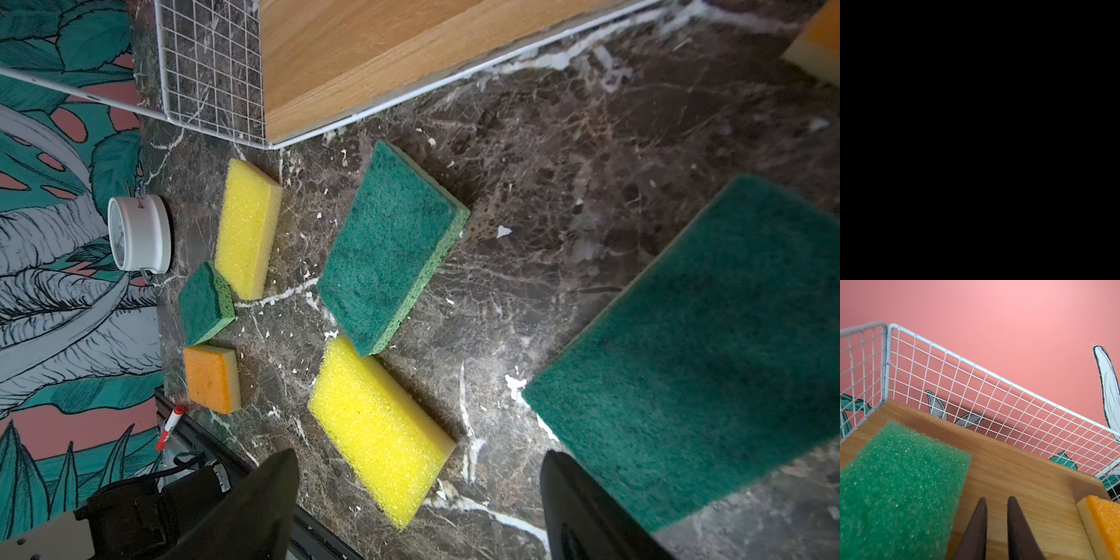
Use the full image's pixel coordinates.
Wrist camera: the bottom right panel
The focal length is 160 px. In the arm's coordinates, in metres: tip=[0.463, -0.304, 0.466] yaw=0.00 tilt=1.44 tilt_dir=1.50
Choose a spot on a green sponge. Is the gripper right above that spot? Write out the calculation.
Green sponge: at (885, 486)
Where the gripper would land: (986, 515)
Gap right in the picture ≈ -0.061 m
Gap up in the picture ≈ 0.003 m
Picture right, in the arm's axes = (cos(yaw), sin(yaw)) = (cos(0.00), sin(0.00)) = (1.000, 0.000)
Picture up, in the arm's axes = (-sin(yaw), cos(yaw)) = (0.000, 1.000)
Move = gap right × picture right + gap up × picture up = -0.061 × (1.000, 0.000) + 0.003 × (0.000, 1.000) = (-0.061, 0.003) m
Target = tip + move = (0.463, -0.304) + (-0.061, 0.003) = (0.402, -0.301) m
Length of the move = √((-0.061)² + 0.003²) = 0.061 m
Lined up (within 0.02 m)? 0.061 ≥ 0.02, so no
